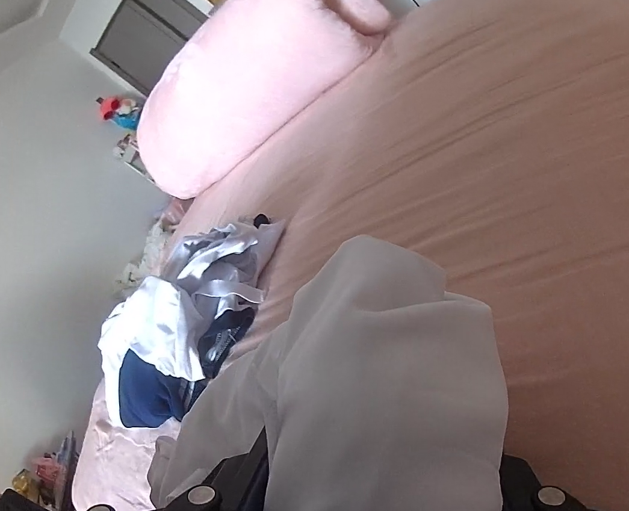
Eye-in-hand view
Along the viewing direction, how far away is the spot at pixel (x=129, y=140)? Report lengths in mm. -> 2510 mm.
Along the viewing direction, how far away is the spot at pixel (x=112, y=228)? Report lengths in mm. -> 2191 mm.
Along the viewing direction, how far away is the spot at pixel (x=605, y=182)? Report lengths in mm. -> 148 mm.
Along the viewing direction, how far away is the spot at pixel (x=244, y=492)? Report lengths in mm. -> 73 mm.
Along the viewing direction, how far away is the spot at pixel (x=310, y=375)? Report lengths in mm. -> 86 mm.
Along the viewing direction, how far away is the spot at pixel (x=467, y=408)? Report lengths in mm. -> 73 mm.
